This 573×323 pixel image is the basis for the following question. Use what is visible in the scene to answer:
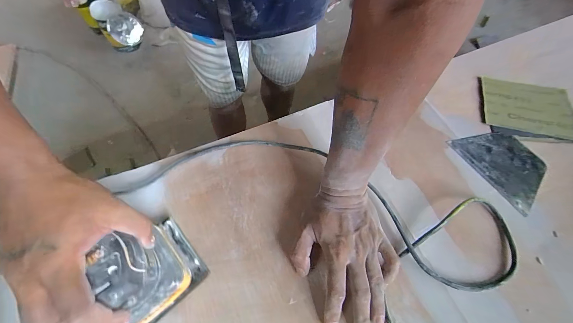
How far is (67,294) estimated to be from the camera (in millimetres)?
190

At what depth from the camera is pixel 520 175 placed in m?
0.37

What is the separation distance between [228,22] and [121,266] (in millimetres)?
428

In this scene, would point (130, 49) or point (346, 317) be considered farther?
point (130, 49)

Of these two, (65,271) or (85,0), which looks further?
(85,0)

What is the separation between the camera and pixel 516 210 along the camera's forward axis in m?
0.36

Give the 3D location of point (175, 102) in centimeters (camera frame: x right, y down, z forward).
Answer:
(-55.0, -29.0, 123.3)

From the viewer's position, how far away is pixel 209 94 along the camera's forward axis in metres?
0.65

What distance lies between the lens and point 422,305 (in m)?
0.31

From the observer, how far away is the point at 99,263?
218mm

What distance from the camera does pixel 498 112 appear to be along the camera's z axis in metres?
0.43

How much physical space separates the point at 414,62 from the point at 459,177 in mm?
276

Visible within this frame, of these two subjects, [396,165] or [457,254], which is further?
[396,165]

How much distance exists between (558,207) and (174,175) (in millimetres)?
714

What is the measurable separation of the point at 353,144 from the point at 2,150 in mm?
310

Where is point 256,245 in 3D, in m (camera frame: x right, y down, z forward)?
(-0.041, 0.117, 0.347)

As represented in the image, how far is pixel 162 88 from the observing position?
125.7cm

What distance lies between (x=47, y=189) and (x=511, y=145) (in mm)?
595

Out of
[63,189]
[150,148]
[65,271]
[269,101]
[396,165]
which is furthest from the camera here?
[150,148]

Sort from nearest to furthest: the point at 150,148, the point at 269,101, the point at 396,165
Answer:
the point at 396,165 < the point at 269,101 < the point at 150,148

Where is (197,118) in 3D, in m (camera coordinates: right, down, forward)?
(-0.427, -0.208, 1.197)

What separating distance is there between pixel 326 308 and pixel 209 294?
0.15 metres

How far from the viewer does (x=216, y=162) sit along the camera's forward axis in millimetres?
409
